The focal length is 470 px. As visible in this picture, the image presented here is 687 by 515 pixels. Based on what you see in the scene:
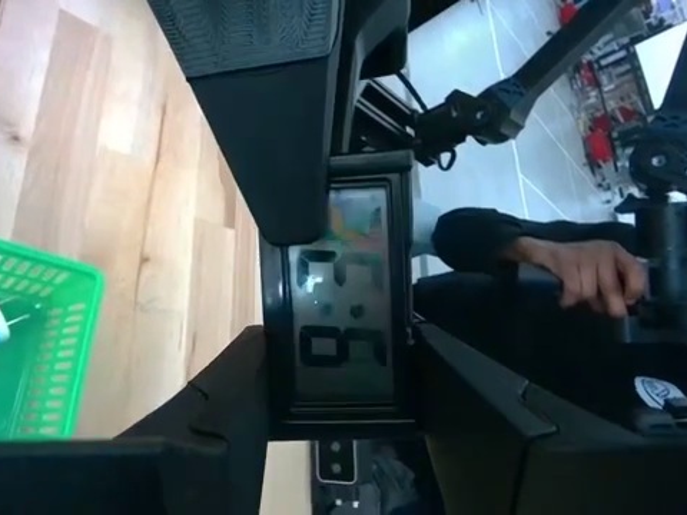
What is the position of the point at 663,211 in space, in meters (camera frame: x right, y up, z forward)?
(0.356, 0.052, 0.547)

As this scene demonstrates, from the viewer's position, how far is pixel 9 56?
1.018 ft

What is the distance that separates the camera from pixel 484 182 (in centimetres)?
280.6

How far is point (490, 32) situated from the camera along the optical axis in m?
3.68

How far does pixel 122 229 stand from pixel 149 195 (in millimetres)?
41

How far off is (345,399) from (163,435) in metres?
0.05

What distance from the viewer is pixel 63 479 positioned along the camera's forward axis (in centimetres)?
3.3

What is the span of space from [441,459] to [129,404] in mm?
294

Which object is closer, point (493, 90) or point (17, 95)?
point (17, 95)

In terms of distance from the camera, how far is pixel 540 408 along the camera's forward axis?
0.07m

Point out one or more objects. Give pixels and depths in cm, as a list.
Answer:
- flat dark rectangle (342, 322): 9.9 cm

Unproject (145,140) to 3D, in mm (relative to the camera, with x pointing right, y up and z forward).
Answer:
(-168, 99, 380)

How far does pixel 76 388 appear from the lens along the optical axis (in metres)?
0.24

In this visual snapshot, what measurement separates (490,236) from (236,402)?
0.71 meters

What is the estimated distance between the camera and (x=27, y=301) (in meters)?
0.28

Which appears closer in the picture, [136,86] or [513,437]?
[513,437]

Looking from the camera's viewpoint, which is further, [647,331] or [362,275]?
[647,331]

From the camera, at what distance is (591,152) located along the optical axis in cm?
458.7
